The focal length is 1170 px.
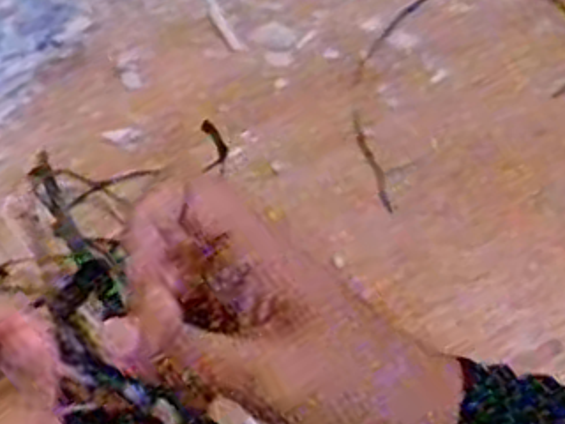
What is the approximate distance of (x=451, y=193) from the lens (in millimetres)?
555

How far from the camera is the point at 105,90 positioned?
588 millimetres

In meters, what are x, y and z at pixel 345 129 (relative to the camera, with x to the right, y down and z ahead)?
(0.031, -0.040, 0.572)

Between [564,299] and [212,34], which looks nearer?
[564,299]

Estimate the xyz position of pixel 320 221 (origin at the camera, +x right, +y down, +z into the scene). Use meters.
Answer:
(0.017, 0.004, 0.534)

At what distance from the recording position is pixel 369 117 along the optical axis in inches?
22.76

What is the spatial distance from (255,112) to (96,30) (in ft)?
0.326

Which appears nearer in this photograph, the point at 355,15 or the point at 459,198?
the point at 459,198

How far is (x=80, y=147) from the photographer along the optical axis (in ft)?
1.859

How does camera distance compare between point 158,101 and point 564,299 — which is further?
point 158,101

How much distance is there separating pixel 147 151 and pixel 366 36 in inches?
5.37

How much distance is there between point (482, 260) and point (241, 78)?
15.5 cm

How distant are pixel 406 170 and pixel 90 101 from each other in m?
0.161

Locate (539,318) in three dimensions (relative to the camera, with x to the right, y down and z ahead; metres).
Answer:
(0.115, 0.048, 0.519)

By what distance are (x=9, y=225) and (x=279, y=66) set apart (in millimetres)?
159

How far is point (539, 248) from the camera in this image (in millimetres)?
538

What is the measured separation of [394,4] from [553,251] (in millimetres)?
174

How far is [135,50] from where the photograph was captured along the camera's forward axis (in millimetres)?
603

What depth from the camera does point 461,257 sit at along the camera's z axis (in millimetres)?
536

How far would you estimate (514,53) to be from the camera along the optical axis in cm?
61.0

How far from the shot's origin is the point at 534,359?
0.507 meters
